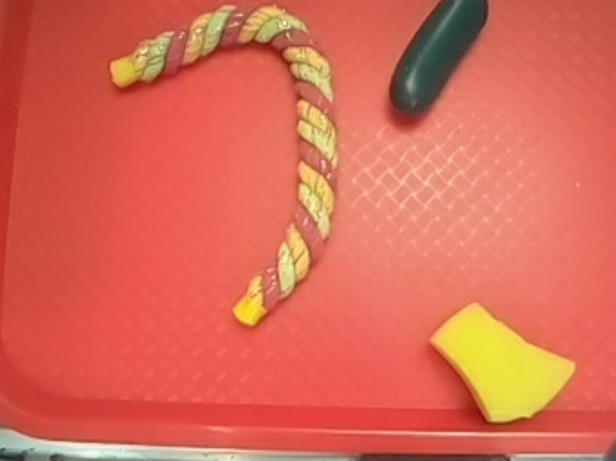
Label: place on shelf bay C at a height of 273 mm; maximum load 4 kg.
What's the range from the camera to the surface at (159, 110) (cm)? Answer: 30.7
What depth would a depth sensor at the camera report for the surface at (63, 269) (cm)? Answer: 29.9
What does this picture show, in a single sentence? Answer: It shows a red tray holding a multicoloured twisted rope-like item, a dark green elongated object and a flared yellow piece.
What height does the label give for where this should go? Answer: The label gives a height of 273 mm.
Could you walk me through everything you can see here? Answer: A red tray with a textured surface holds three separate items. There is a curved, twisted rope-like piece in yellow, pale green and dark pink with yellow ends, and a smooth dark green rounded object near the top edge. A yellow piece that flares at one end, possibly a sponge, lies at the lower right.
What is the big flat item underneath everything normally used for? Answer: Carrying or holding things
